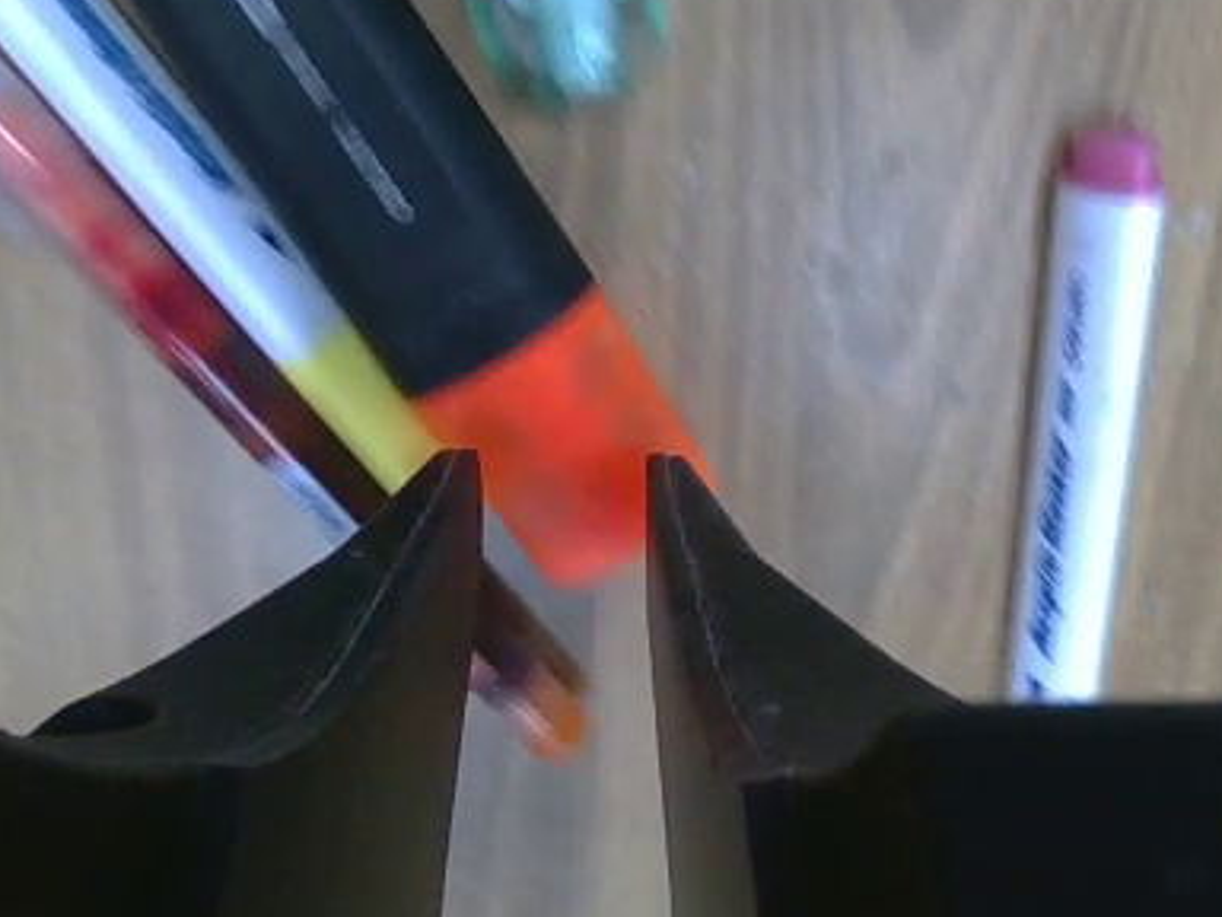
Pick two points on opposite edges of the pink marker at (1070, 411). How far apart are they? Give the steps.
True span ≈ 1.3 cm
Edges: (1032, 408), (1136, 418)
Span in the image = √((1136 - 1032)² + (418 - 408)²) = 104 px
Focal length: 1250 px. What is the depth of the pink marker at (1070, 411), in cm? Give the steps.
Distance from the camera = focal length · true span / span in the image = 1250 · 1.3 / 104 = 15.6 cm
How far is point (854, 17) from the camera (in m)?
0.15
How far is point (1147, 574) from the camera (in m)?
0.18
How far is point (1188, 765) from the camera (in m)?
0.03
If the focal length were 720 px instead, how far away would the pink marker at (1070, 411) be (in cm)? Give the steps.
Distance from the camera = focal length · true span / span in the image = 720 · 1.3 / 104 = 9.0 cm
